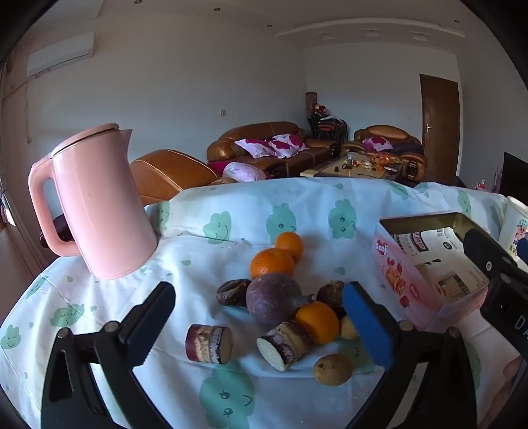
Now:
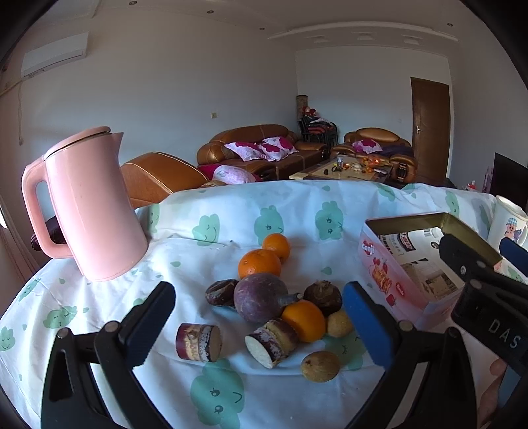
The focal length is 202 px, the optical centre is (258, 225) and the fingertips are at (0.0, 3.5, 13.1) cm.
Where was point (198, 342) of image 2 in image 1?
[209, 344]
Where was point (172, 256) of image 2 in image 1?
[182, 254]
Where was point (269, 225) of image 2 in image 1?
[282, 223]
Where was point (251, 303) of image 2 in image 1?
[264, 304]
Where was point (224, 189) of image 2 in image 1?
[235, 187]
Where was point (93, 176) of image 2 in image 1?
[102, 173]
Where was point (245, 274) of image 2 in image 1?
[257, 273]
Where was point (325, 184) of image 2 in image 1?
[337, 182]
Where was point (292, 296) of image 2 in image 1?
[306, 297]
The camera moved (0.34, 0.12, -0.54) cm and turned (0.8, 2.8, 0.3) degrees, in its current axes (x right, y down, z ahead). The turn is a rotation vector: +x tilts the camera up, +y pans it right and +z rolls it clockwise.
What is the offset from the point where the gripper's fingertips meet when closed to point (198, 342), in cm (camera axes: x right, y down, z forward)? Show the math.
Same point in image 1: (209, 344)
Lens distortion: too large to triangulate
Depth: about 13.1 cm
Right of the camera: about -4.5 cm
Down from the camera: about 8.9 cm
From the fingertips = (right, down, depth) - fingertips = (-4.5, 8.9, 13.1) - (0.0, 3.5, 13.1) = (-4.5, 5.4, 0.0) cm
If I closed now, would that point be between the fingertips? no
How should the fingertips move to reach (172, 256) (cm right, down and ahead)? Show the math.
Same point in image 1: (182, 254)
Lens distortion: small
Corrected for the turn = (182, 254) rotated by (-0.8, -2.8, -0.3) degrees = (170, 258)
Disparity in x = 170 - 172 = -2 px, too small to triangulate
Depth: about 26.2 cm
Right of the camera: about -11.9 cm
Down from the camera: about 4.3 cm
From the fingertips = (right, down, depth) - fingertips = (-11.9, 4.3, 26.2) - (0.0, 3.5, 13.1) = (-11.9, 0.8, 13.1) cm
If I closed now, would that point be between the fingertips? no
